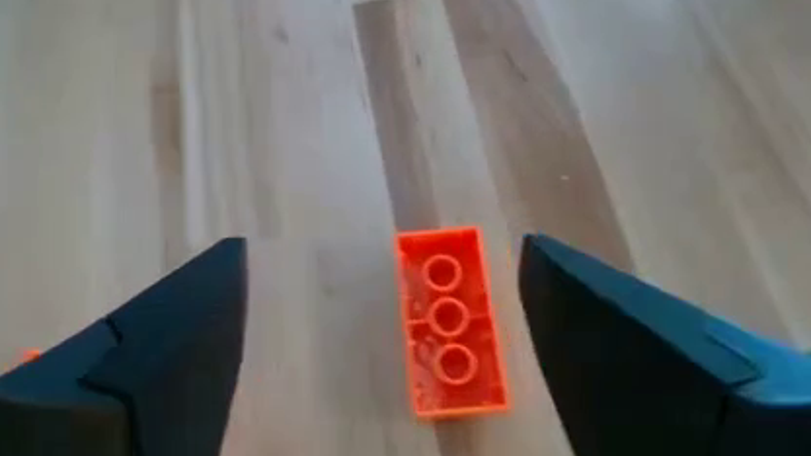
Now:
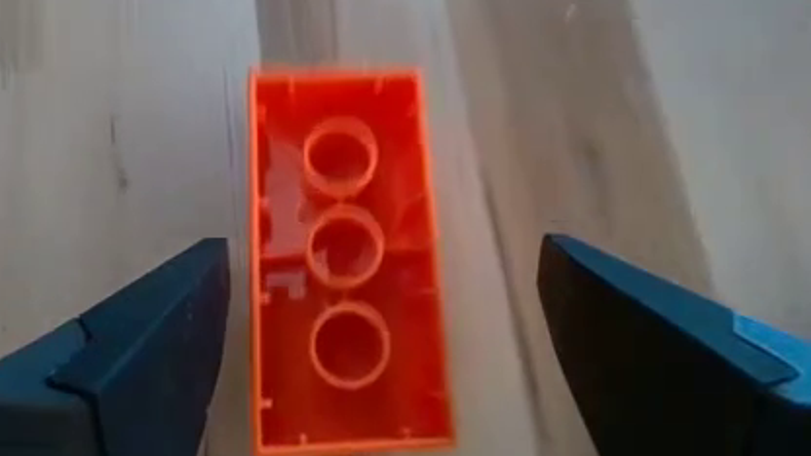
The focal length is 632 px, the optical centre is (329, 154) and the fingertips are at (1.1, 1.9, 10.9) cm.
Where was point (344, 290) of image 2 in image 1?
[450, 337]
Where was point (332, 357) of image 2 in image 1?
[447, 369]
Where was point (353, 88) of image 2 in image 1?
[446, 238]
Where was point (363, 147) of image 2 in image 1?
[453, 267]
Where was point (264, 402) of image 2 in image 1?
[417, 391]
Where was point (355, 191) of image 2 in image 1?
[452, 289]
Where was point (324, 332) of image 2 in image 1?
[443, 357]
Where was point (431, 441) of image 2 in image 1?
[496, 407]
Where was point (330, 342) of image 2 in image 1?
[446, 362]
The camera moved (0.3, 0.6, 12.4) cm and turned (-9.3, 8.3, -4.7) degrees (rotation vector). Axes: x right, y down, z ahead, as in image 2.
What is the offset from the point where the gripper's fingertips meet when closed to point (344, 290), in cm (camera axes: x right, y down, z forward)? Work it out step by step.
Same point in image 1: (450, 337)
Lens distortion: small
Without the rotation = (450, 337) rotated by (9.3, -8.3, 4.7) degrees = (344, 233)
Parallax in y = 233 - 290 = -57 px
Pixels from centre = 233 - 154 = 79 px
Depth = (focal length · move down - pixels from centre · move ahead) / parallax = (632 · 0.6 - 79 · 12.4) / (-57) = (379.2 - 979.6) / (-57) = -600.4 / (-57) = 10.5 cm
Right of the camera = (x - centre x) · depth / focal length = (344 - 329) · 10.5 / 632 = 0.2 cm
Down from the camera = (y - centre y) · depth / focal length = (290 - 154) · 10.5 / 632 = 2.3 cm
From the fingertips = (right, down, depth) - fingertips = (0.2, 2.3, 10.5) - (1.1, 1.9, 10.9) = (-0.9, 0.4, -0.4) cm
Between the fingers? yes
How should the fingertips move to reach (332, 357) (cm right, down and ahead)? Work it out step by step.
Same point in image 1: (447, 369)
Lens distortion: small
Without the rotation = (447, 369) rotated by (9.3, -8.3, 4.7) degrees = (338, 262)
Parallax in y = 262 - 357 = -95 px
Pixels from centre = 262 - 154 = 108 px
Depth = (focal length · move down - pixels from centre · move ahead) / parallax = (632 · 0.6 - 108 · 12.4) / (-95) = (379.2 - 1339.2) / (-95) = -960 / (-95) = 10.1 cm
Right of the camera = (x - centre x) · depth / focal length = (332 - 329) · 10.1 / 632 = 0.0 cm
Down from the camera = (y - centre y) · depth / focal length = (357 - 154) · 10.1 / 632 = 3.2 cm
From the fingertips = (right, down, depth) - fingertips = (0.0, 3.2, 10.1) - (1.1, 1.9, 10.9) = (-1.1, 1.3, -0.8) cm
Between the fingers? maybe
